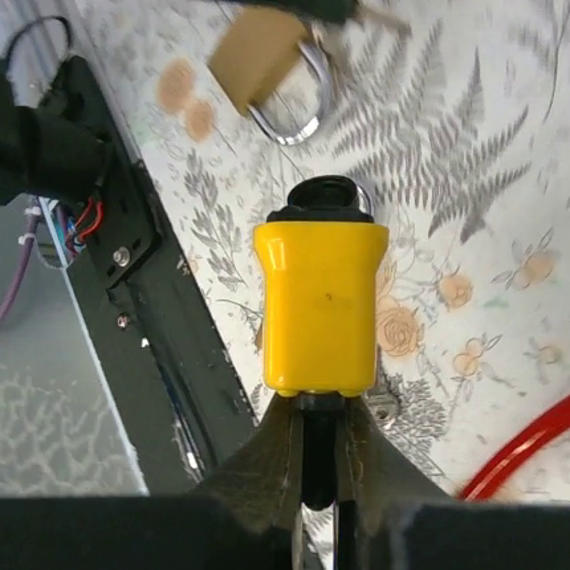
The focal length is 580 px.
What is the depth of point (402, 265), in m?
0.32
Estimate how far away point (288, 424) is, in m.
0.11
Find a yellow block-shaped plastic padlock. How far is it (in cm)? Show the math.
Pixel: (322, 305)
Endpoints: (320, 222), (320, 393)
Size in the image = 393 - 222 = 171 px
True size ~ 3.3 cm
Depth = focal length * true size / size in the image = 580 * 3.3 / 171 = 11.2 cm
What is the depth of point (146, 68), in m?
0.44
